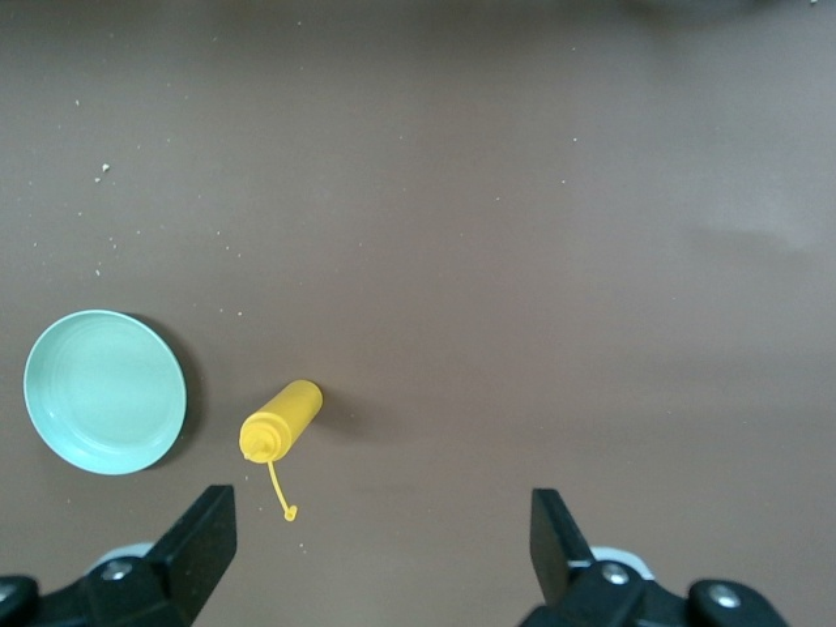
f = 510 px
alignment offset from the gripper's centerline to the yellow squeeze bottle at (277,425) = left: 117 millimeters, down: 73 millimeters
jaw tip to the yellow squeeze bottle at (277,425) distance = 321 millimeters
